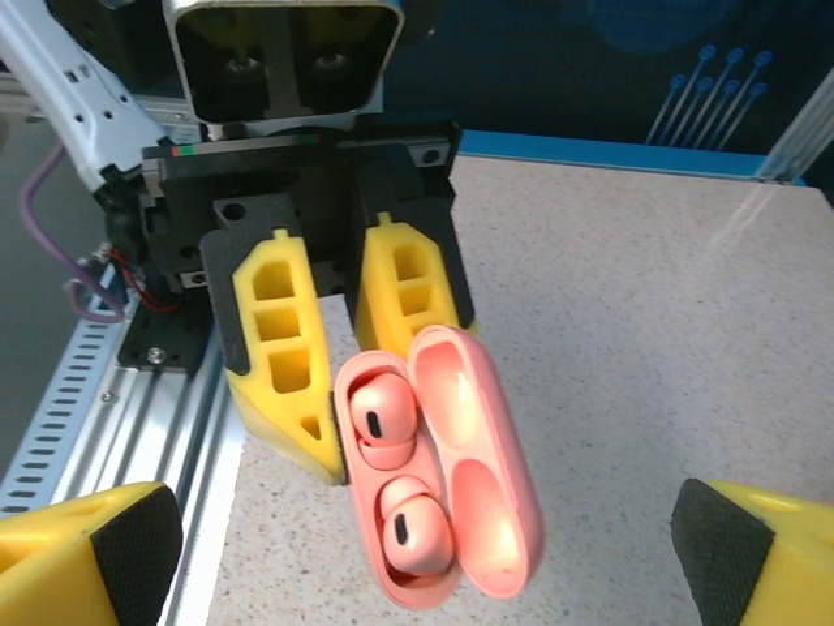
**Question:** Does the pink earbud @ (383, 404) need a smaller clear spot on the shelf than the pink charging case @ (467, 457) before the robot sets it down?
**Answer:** Yes

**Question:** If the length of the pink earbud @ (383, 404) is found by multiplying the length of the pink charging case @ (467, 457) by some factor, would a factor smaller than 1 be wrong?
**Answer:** No

